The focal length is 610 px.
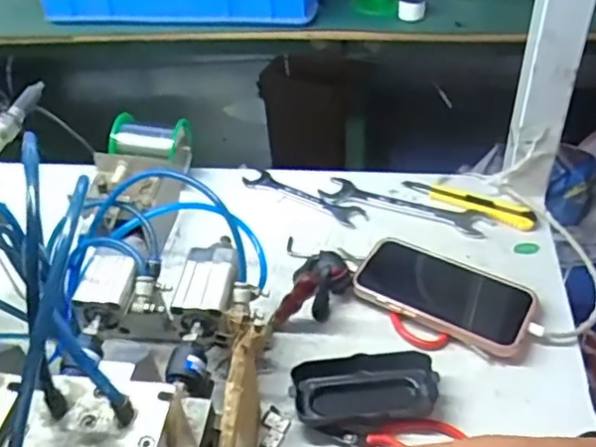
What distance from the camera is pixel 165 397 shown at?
11.23 inches

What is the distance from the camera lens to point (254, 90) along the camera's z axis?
6.623ft

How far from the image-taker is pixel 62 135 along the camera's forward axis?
1.246 m

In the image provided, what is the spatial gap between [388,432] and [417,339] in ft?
0.301

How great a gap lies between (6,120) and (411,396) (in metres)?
0.442

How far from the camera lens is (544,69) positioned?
1.750 ft

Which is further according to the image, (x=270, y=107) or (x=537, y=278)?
(x=270, y=107)

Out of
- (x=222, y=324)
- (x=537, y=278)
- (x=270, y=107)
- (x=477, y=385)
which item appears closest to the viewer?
(x=222, y=324)

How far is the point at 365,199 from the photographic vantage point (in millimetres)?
657

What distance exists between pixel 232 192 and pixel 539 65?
341 mm

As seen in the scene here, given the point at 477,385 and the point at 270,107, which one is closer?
the point at 477,385

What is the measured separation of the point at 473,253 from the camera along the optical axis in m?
0.587

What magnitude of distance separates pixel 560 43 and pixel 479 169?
50.2 cm

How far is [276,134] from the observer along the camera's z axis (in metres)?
1.764

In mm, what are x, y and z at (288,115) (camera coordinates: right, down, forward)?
(-26, -301, 1705)

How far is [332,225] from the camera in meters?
0.630

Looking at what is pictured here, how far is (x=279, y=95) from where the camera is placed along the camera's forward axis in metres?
1.655

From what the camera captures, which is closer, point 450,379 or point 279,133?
point 450,379

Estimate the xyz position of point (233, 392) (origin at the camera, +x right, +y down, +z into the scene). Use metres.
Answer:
(-0.041, 0.107, 0.387)

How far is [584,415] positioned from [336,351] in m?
0.197

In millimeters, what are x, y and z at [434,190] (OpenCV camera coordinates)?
(146, -36, 653)

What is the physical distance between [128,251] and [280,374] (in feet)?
0.523

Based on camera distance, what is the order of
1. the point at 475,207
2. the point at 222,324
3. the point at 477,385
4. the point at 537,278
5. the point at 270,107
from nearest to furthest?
the point at 222,324 < the point at 477,385 < the point at 537,278 < the point at 475,207 < the point at 270,107
